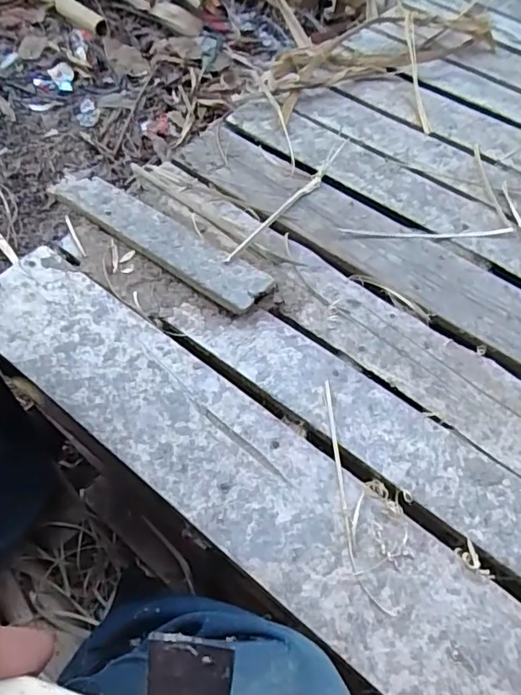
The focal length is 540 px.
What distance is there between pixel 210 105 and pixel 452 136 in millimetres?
658

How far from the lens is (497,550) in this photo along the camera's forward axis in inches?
17.28

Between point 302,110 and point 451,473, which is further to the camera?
point 302,110

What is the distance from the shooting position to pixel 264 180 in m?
0.68

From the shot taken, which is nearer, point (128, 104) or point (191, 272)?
point (191, 272)

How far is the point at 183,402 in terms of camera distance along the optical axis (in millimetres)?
506

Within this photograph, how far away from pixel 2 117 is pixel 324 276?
1.01 meters

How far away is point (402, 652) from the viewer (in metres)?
0.40

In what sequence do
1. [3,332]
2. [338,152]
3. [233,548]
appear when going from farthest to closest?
[338,152]
[3,332]
[233,548]

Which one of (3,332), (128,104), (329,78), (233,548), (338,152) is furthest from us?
(128,104)

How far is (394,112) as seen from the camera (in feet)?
2.55

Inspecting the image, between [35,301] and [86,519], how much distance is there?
31.5cm

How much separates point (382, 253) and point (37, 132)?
3.058ft

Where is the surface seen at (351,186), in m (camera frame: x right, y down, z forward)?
(0.113, -0.200, 0.678)

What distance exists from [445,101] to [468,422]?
20.70 inches

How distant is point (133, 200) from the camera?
64.3 centimetres

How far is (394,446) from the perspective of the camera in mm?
490

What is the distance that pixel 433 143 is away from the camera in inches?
28.42

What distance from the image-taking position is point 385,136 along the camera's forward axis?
726 millimetres

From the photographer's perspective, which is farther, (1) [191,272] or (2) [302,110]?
(2) [302,110]

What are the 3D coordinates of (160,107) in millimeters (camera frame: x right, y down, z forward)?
(-226, -543, 1231)

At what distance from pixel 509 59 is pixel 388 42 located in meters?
0.20

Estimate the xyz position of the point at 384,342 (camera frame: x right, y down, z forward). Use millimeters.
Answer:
(125, -6, 549)
